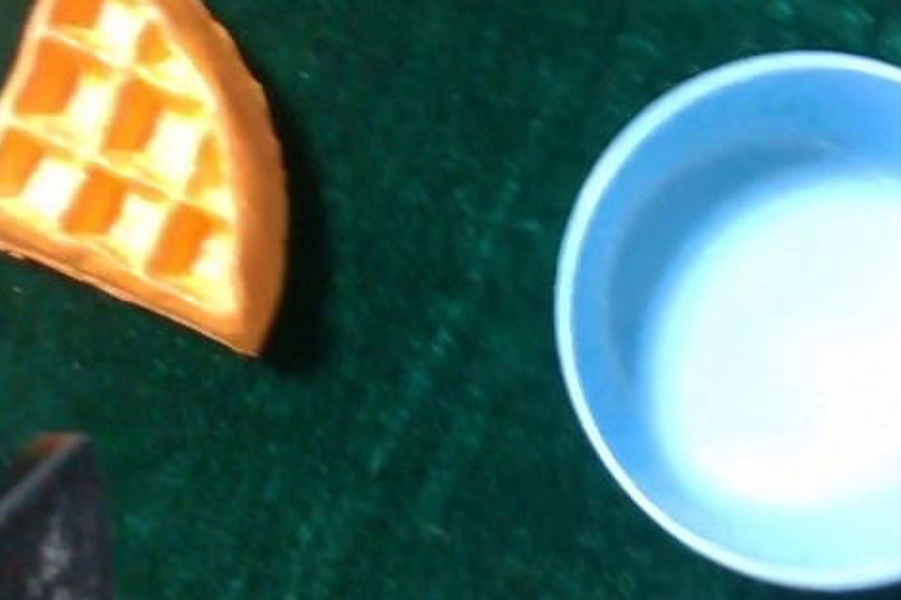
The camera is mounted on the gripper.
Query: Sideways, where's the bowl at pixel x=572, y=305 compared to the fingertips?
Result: 1.1 cm right
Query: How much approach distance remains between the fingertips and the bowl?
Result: Roughly 13.5 cm
